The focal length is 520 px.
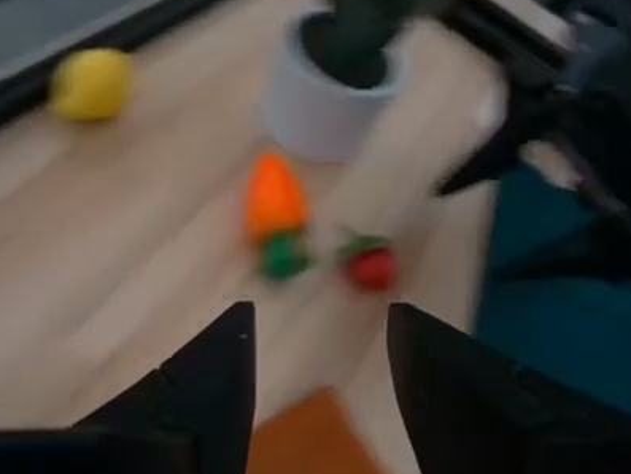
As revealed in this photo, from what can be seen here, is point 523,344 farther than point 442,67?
No

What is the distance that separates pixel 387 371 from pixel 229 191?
161 millimetres

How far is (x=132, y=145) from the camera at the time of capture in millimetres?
351

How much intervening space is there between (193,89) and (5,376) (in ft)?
0.81

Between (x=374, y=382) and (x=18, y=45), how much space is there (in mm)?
1564

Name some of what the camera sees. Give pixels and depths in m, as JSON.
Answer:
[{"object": "carrot", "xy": [274, 198], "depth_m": 0.330}]

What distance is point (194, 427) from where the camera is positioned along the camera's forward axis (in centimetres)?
5.8

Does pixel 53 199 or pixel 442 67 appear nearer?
pixel 53 199

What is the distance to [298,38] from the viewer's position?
0.36m

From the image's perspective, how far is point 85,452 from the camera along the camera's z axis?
3.3 centimetres

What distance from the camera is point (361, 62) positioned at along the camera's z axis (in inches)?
14.20

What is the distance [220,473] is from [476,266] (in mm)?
366

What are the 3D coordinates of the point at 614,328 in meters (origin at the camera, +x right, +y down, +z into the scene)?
(0.234, 0.072, 0.420)

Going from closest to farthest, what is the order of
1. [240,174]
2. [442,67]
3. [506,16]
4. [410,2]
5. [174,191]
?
[410,2]
[174,191]
[240,174]
[442,67]
[506,16]

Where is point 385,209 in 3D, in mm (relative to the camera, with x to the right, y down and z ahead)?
(53, -22, 407)

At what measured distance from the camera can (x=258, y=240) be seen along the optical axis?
0.33 m

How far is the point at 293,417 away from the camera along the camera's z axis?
11.33 inches

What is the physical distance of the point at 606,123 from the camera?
1.012 ft
